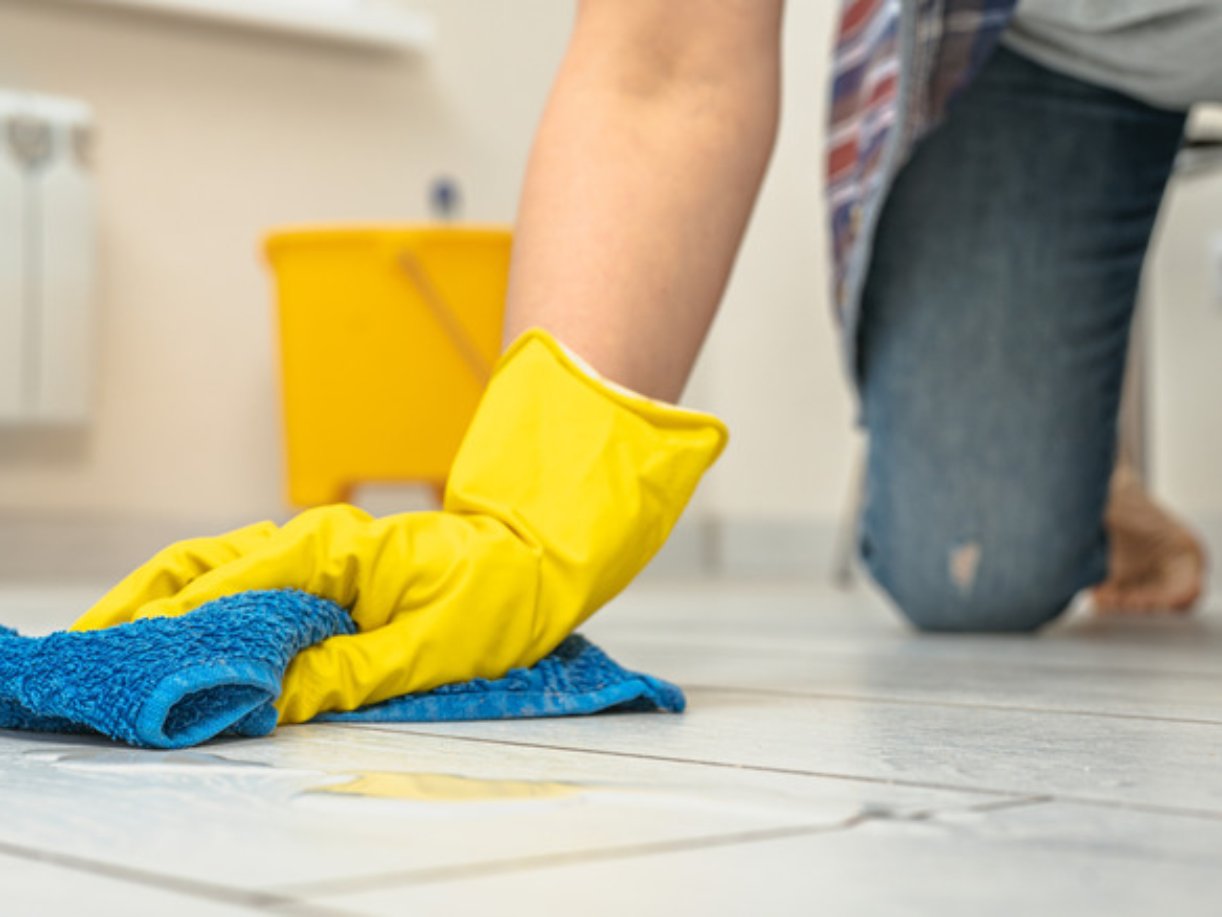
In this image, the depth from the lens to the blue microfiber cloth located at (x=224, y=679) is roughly 107 cm.
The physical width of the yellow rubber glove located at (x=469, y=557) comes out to 9 cm.
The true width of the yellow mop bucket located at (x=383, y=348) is 29 cm.
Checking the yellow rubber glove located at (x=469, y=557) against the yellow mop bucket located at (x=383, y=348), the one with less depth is the yellow rubber glove.
